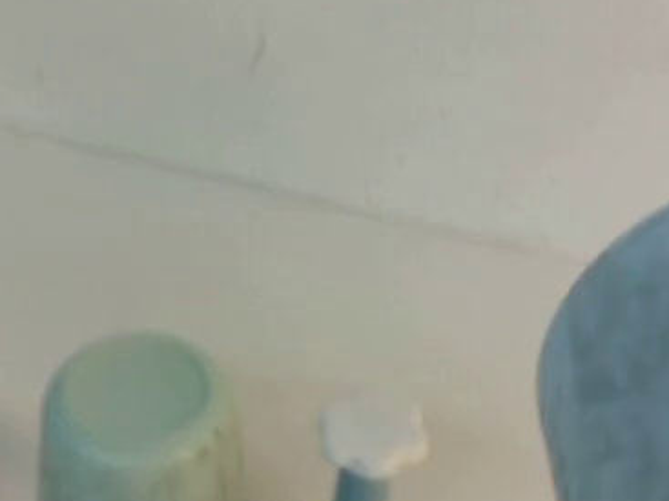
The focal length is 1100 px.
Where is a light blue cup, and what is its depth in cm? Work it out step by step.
Location: (143, 443)
Edges: (41, 486), (243, 486)
Size in pixels = 243 - 41 = 202 px
Real size ≈ 6.2 cm
Distance from the camera = focal length * real size / size in pixels = 1100 * 6.2 / 202 = 33.8 cm
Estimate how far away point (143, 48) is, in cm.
61.9
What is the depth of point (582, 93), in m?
0.52
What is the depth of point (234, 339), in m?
0.56
